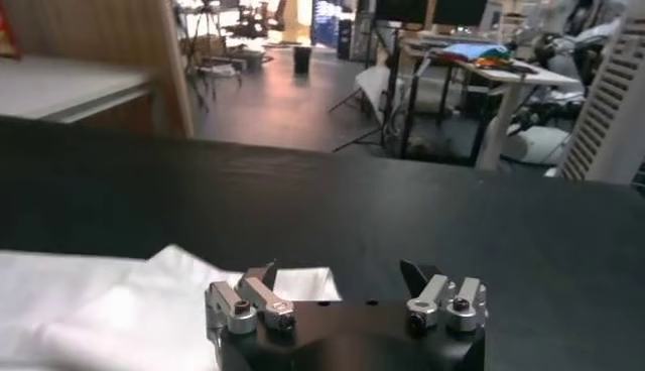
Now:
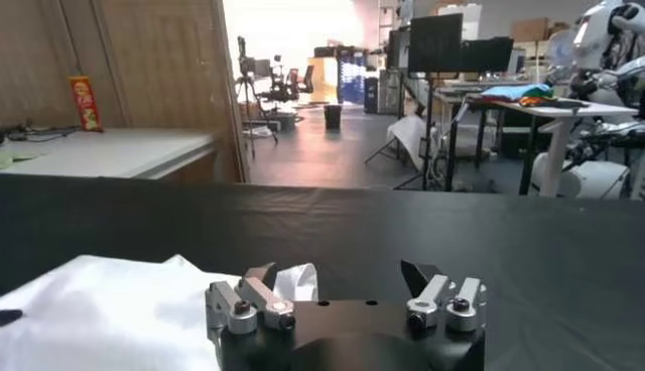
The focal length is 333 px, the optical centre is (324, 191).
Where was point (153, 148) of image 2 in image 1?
[77, 84]
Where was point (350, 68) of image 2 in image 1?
[325, 6]
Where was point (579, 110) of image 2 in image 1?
[527, 77]
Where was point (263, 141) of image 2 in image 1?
[225, 81]
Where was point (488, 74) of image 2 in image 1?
[460, 28]
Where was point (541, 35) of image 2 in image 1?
out of view
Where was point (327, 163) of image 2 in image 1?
[291, 111]
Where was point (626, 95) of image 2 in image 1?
[583, 62]
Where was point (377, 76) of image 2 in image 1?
[352, 18]
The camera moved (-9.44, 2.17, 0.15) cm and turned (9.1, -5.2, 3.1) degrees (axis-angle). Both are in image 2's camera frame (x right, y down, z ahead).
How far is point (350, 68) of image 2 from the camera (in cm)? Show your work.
Same point in image 1: (325, 6)
Lens distortion: small
Corrected for the turn = (325, 6) rotated by (-9.1, 5.2, -3.1) degrees = (346, 69)
Shift in x = 346 - 350 = -4 px, too small to triangulate
Estimated depth ≈ 628.7 cm
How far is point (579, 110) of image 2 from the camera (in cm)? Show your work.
Same point in image 1: (527, 77)
Lens distortion: small
Corrected for the turn = (527, 77) rotated by (-9.1, 5.2, -3.1) degrees = (555, 117)
Shift in x = 555 - 579 = -24 px
Pixels from centre = 555 - 324 = 231 px
Depth = (focal length × move right - pixels from centre × move ahead) / shift = (333 × (-9.44) - 231 × 0.15) / (-24) = (-3143.52 - 34.65) / (-24) = -3178.17 / (-24) = 132.4 cm
